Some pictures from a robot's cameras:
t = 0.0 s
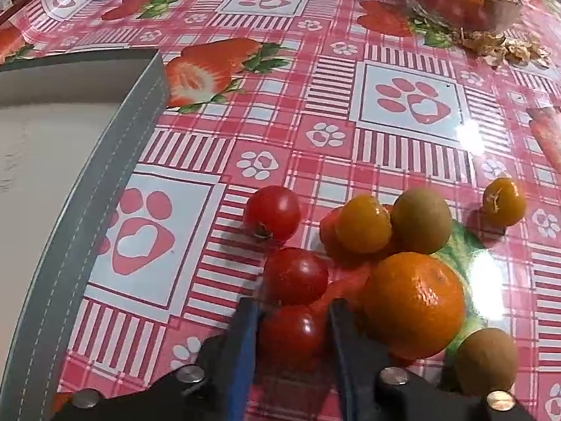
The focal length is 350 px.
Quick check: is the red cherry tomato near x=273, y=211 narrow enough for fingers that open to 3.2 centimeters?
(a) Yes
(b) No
a
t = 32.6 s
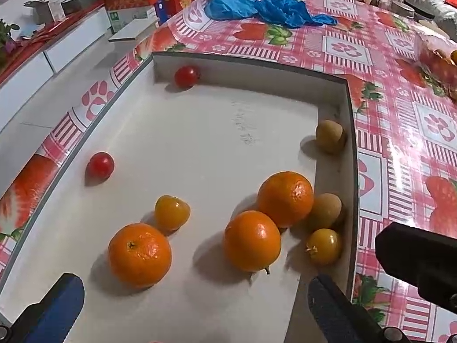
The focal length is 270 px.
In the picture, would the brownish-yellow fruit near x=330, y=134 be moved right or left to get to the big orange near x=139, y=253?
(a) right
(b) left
b
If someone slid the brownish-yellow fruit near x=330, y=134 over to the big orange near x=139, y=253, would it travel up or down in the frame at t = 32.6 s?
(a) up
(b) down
b
